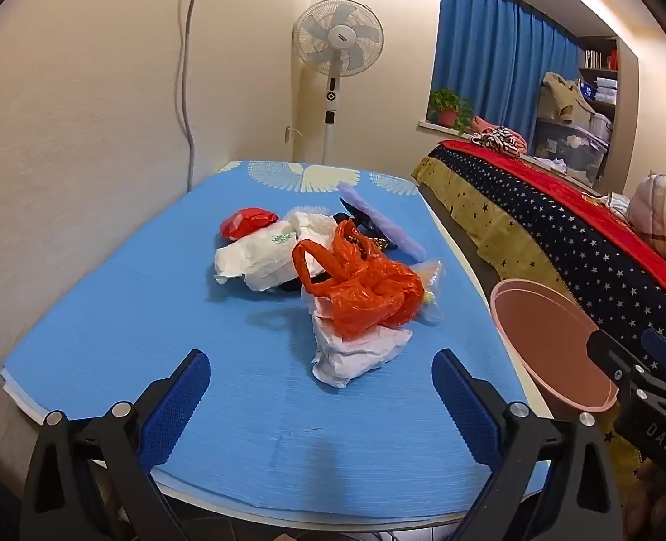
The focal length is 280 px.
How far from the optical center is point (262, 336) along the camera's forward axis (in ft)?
0.721

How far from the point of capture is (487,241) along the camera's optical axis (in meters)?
0.632

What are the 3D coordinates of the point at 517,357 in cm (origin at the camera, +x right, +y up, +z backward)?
(18.1, -8.4, -22.0)

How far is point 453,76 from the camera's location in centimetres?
175.1

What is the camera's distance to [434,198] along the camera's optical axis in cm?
108.6

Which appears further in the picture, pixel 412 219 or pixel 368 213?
pixel 412 219

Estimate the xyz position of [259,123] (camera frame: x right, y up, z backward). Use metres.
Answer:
(-0.246, 0.505, -0.837)

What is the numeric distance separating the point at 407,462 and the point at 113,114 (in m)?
0.448

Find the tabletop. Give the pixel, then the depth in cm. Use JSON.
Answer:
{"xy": [141, 340], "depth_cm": 18.8}

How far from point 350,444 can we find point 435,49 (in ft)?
6.203

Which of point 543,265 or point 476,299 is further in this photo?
point 543,265

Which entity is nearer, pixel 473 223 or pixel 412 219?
pixel 412 219

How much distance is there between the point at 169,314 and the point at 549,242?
620 mm

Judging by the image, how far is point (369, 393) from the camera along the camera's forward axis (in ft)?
0.605

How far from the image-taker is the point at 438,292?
0.293 m

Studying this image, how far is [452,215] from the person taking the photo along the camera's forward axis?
0.884 metres

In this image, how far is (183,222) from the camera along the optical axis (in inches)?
14.21

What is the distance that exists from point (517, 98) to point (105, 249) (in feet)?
9.465
